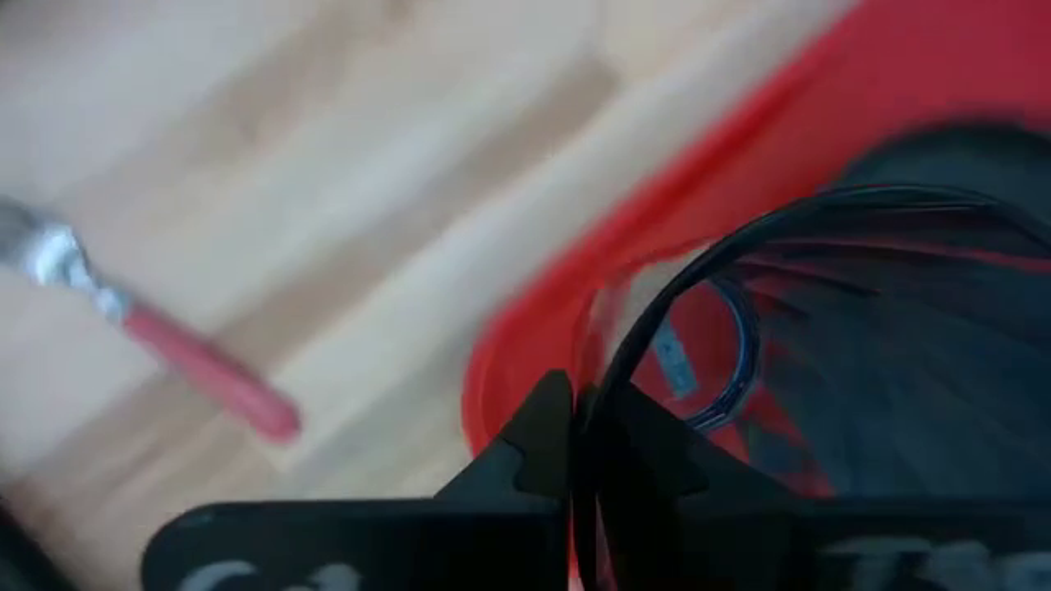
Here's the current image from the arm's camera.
### Looking at this picture, how long is the red handle at <217, 375>, in inches? Say it as you would aloud.
Four inches.

